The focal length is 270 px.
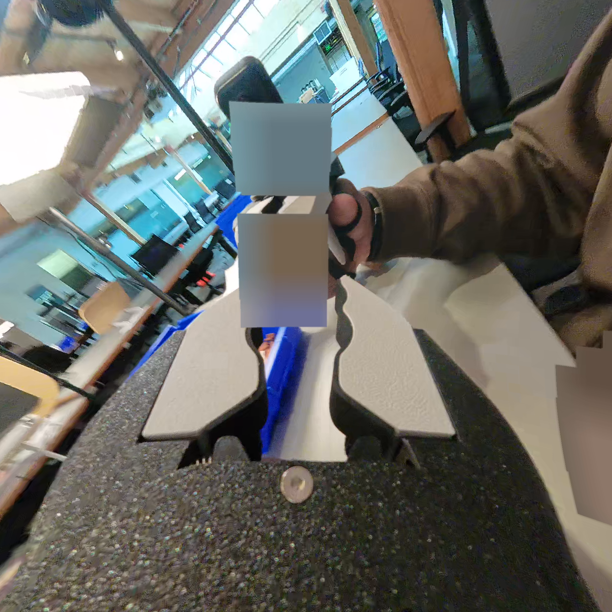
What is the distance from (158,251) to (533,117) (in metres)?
3.530

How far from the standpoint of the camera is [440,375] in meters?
0.077

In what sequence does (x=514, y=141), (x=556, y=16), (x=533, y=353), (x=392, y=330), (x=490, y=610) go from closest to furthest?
(x=490, y=610), (x=392, y=330), (x=533, y=353), (x=514, y=141), (x=556, y=16)

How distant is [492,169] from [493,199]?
3.2cm

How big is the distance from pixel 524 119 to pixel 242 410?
390 millimetres

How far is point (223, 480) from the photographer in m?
0.050

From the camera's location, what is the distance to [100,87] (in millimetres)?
4138

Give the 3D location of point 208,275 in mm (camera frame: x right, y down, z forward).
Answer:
(-1173, -367, 3165)

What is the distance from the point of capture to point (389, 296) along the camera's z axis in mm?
372

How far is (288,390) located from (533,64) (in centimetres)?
82.0

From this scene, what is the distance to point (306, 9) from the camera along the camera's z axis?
4.843 meters

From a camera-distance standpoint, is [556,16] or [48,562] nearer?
[48,562]

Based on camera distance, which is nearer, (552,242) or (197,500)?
(197,500)

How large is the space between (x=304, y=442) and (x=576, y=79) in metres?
0.422

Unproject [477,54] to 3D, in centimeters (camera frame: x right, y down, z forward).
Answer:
(72.3, -106.9, 113.8)

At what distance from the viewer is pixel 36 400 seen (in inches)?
17.46

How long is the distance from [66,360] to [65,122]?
287.1cm

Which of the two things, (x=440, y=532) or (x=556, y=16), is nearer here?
(x=440, y=532)

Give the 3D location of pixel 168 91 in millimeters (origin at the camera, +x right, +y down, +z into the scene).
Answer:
(-651, -1013, 1233)

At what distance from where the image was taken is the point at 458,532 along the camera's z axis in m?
0.045

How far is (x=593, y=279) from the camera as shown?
248 mm

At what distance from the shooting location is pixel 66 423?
1.292m

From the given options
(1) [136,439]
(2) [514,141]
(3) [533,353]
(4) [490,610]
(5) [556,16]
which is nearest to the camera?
(4) [490,610]
